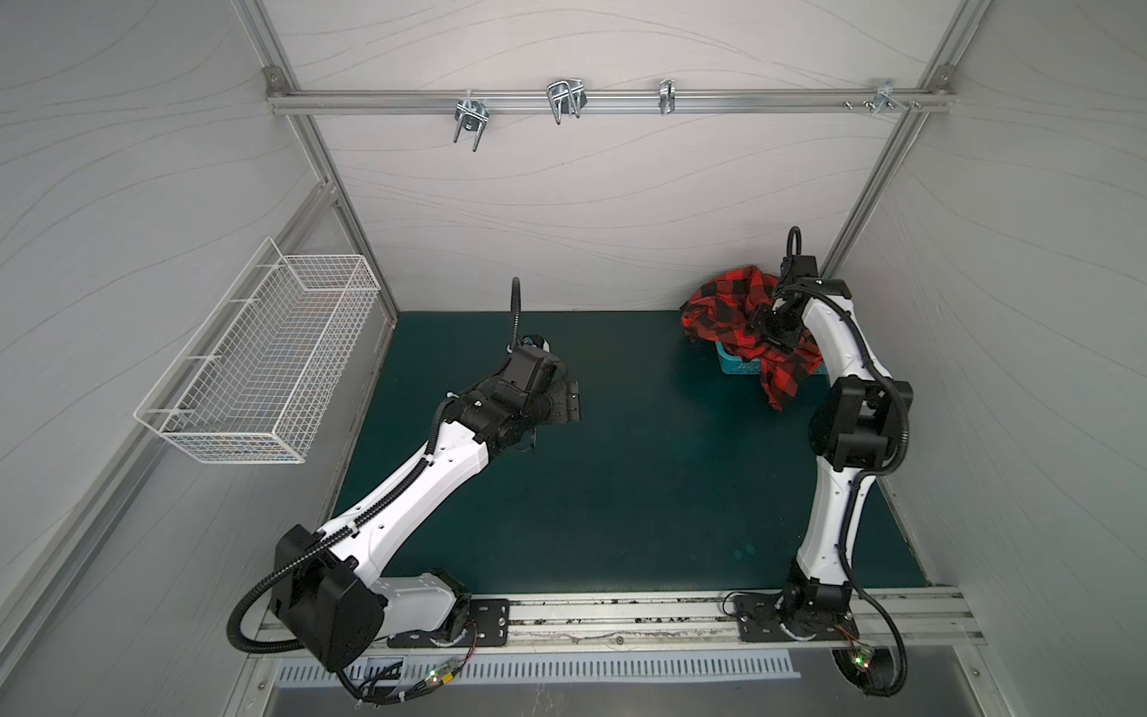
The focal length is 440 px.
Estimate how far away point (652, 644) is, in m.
0.73
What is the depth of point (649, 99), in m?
0.81
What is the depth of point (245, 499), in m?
0.72
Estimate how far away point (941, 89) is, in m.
0.80
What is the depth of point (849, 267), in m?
1.13
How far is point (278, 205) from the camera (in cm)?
81.8
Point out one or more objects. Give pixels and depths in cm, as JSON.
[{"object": "aluminium corner frame post", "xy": [276, 78], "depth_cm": 78.5}, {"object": "metal bracket hook", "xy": [886, 95], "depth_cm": 78.6}, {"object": "white wire basket", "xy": [239, 384], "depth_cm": 67.4}, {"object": "metal clip hook", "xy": [667, 102], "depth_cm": 80.4}]
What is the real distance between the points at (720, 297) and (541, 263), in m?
0.47
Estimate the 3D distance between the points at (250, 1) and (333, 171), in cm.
29.3
